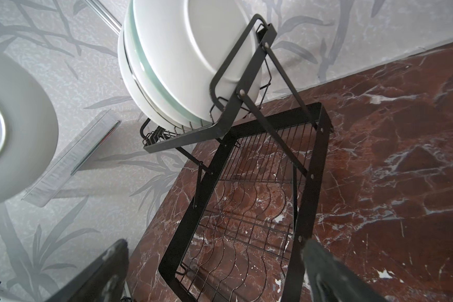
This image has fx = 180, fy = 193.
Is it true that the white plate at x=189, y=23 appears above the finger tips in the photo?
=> Yes.
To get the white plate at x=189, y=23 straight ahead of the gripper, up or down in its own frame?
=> Up.
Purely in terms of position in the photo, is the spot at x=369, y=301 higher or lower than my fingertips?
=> Lower.
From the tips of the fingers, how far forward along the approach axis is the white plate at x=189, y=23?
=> 149 mm.
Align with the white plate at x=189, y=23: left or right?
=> Left.
